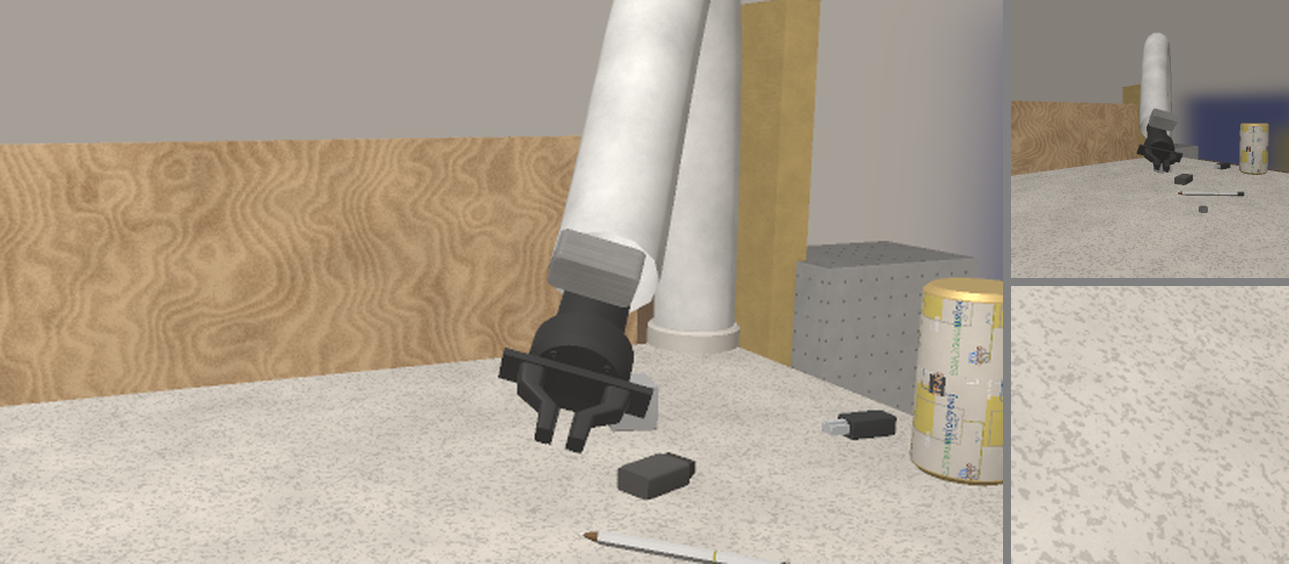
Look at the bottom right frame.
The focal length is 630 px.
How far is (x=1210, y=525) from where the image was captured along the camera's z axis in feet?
0.666

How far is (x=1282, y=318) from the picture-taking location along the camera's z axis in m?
0.353

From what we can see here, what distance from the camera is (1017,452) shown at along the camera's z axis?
188 millimetres

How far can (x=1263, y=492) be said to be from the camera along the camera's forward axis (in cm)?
22.9

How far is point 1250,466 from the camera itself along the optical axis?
0.779 feet
